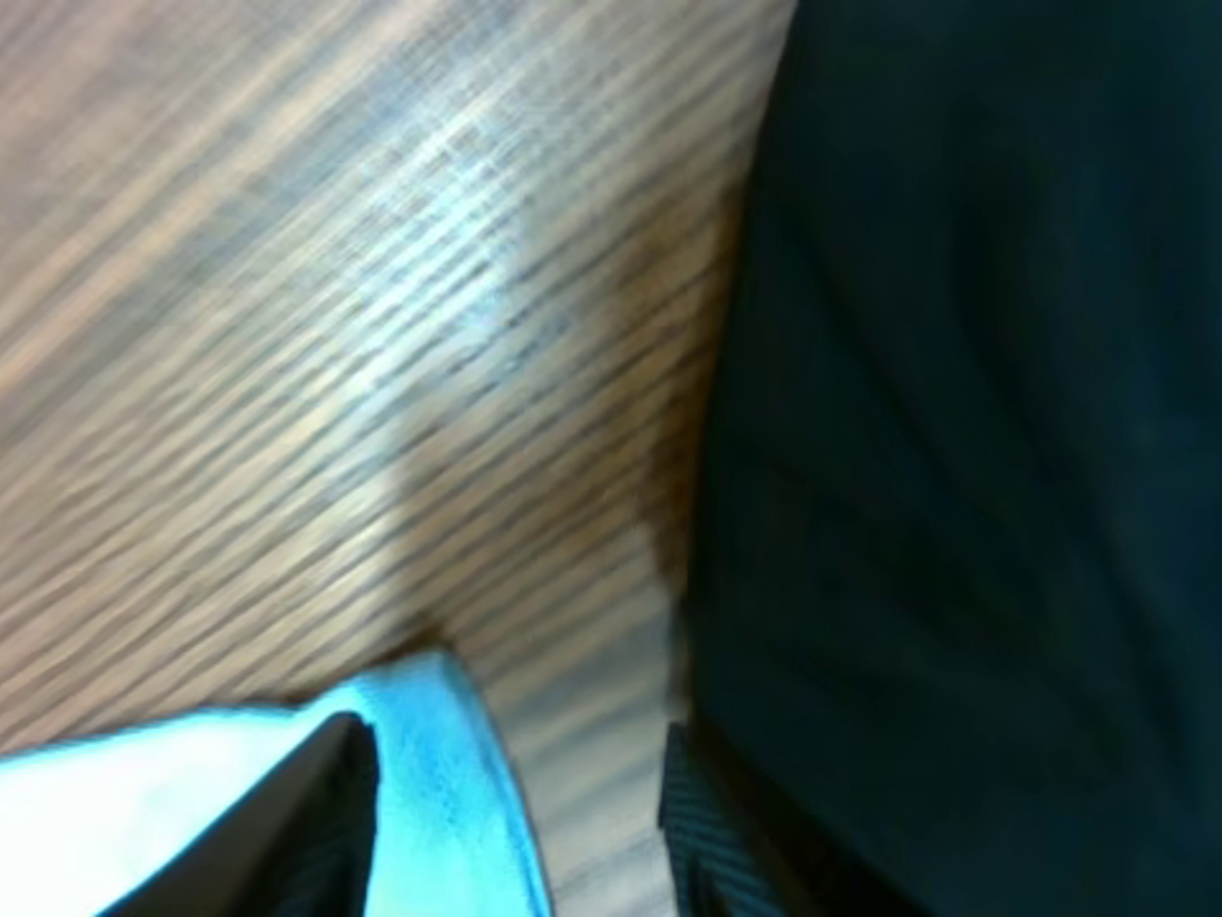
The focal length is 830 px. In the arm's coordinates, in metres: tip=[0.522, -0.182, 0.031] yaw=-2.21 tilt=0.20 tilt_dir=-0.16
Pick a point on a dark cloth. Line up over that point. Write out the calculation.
Dark cloth: pixel (1014, 602)
Where the gripper would land: (537, 634)
Error right in the image ≈ 0.064 m
Error up in the image ≈ 0.011 m
Image right, in the arm's axes = (cos(yaw), sin(yaw)) = (cos(-2.21), sin(-2.21)) = (-0.597, -0.803)
Image up, in the arm's axes = (-sin(yaw), cos(yaw)) = (0.803, -0.597)
Move = error right * image right + error up * image up = 0.064 * (-0.597, -0.803) + 0.011 * (0.803, -0.597) = (-0.029, -0.058) m
Goal = tip + move = (0.522, -0.182) + (-0.029, -0.058) = (0.493, -0.240) m
Length of the move = sqrt((-0.029)^2 + (-0.058)^2) = 0.065 m
Lined up before moving (within 0.02 m)? 0.065 >= 0.02, so no
